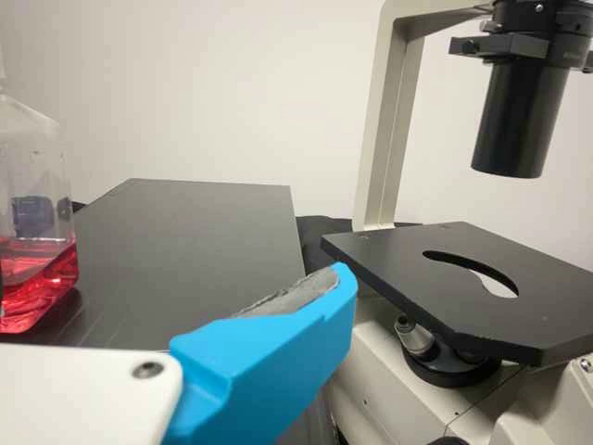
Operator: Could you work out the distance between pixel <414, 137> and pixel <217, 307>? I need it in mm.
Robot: ~851 millimeters
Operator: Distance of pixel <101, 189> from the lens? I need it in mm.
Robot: ~1006 millimeters
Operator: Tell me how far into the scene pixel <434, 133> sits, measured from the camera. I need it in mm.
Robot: ~1010 millimeters
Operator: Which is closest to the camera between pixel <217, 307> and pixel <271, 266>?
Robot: pixel <217, 307>
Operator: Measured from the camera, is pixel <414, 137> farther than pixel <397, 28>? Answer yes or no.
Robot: yes
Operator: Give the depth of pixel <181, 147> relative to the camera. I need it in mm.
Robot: ~985 millimeters
